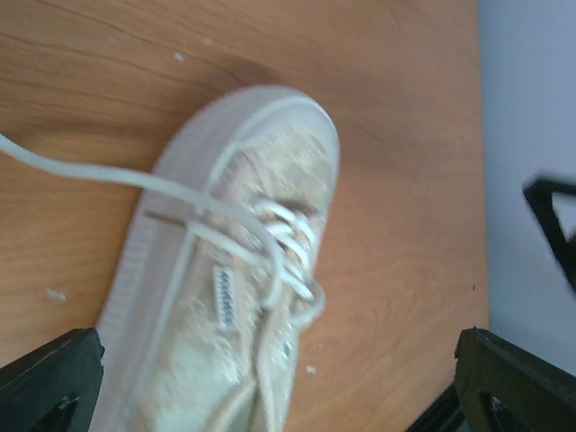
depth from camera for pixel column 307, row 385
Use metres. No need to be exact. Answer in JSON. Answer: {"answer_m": 0.29}
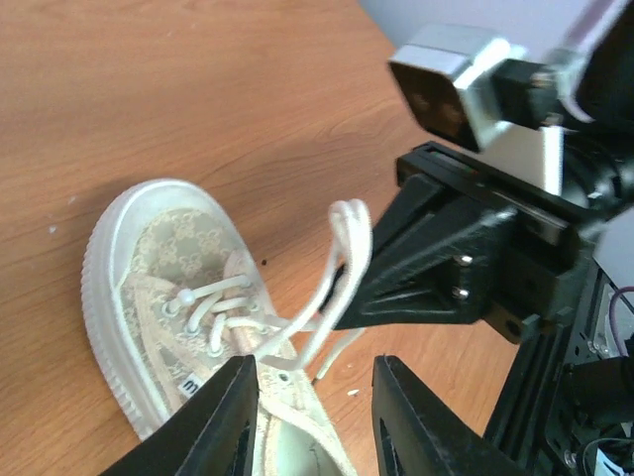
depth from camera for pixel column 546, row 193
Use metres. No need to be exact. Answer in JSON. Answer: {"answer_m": 0.16}
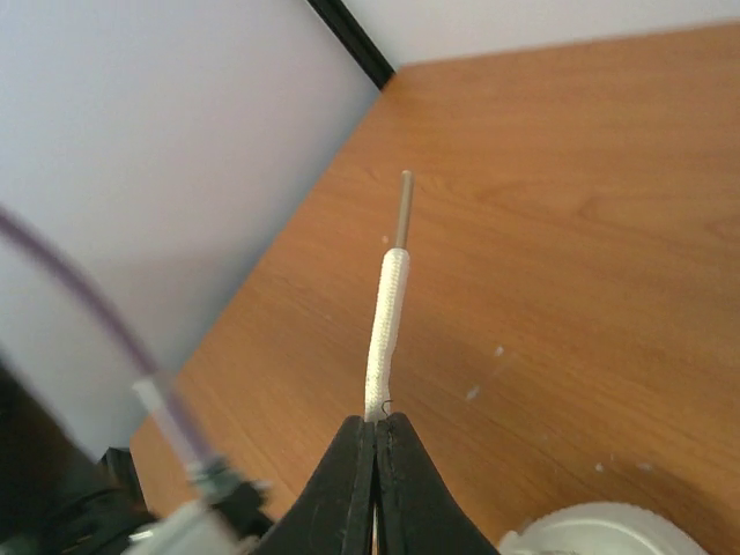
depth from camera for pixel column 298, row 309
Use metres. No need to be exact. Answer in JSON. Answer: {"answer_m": 0.55}
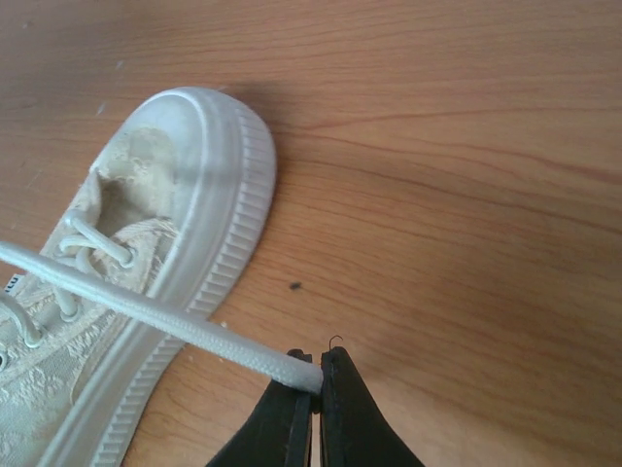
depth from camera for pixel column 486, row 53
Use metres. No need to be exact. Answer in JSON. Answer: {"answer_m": 0.17}
